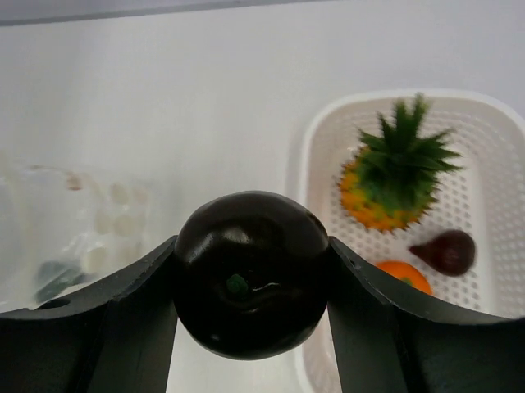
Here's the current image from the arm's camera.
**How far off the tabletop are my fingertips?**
The drop is 27.6 centimeters.

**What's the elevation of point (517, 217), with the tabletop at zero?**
Its height is 5.5 centimeters.

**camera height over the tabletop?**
It's 42.1 centimeters up.

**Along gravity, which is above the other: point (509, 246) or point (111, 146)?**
Point (509, 246) is higher.

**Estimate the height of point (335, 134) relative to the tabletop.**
Its height is 4.9 centimeters.

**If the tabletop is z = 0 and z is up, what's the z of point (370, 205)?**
It's 9.3 centimeters up.

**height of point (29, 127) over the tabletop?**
It's 0.0 centimeters up.

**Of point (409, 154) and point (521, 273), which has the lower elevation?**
Point (521, 273) is lower.

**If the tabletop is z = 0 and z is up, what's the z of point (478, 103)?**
Its height is 8.4 centimeters.

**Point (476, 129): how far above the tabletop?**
It's 5.1 centimeters up.

